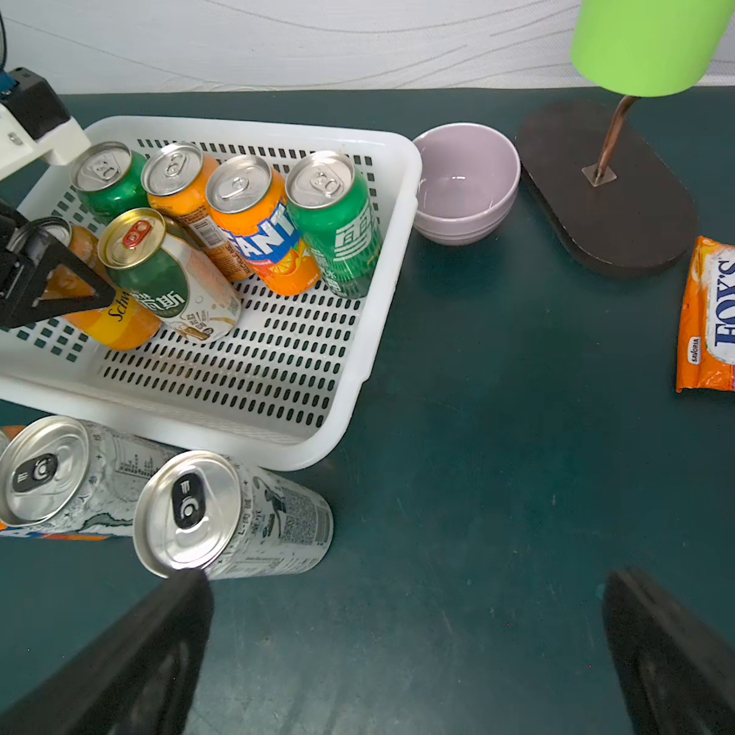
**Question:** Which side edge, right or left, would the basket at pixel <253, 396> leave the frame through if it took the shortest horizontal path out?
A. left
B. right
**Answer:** A

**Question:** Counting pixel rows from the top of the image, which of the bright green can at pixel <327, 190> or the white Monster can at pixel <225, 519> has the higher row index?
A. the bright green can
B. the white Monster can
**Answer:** B

